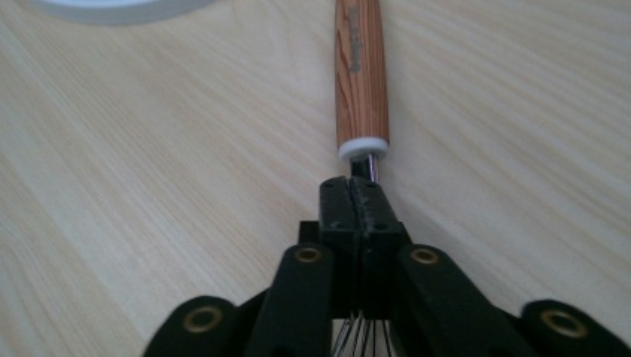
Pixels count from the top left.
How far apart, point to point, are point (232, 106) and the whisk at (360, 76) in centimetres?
About 6.3 centimetres.
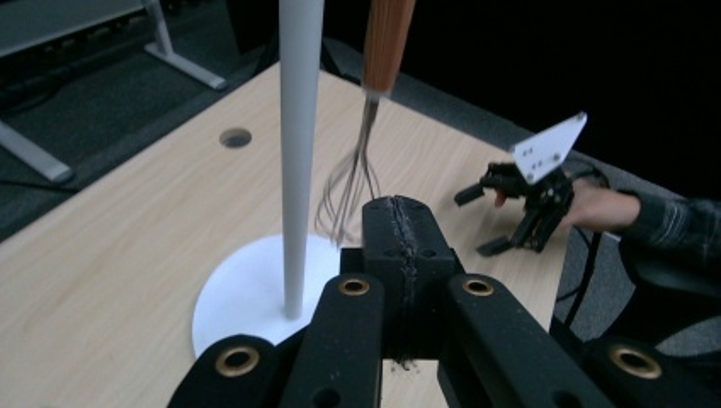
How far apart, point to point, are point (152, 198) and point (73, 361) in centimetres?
About 21.0 centimetres.
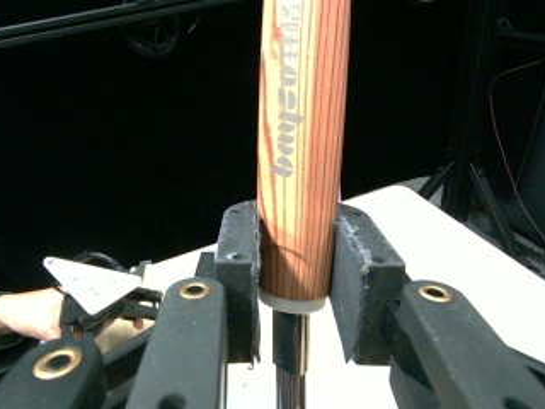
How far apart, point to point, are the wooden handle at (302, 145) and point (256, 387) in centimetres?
About 38.2 centimetres.
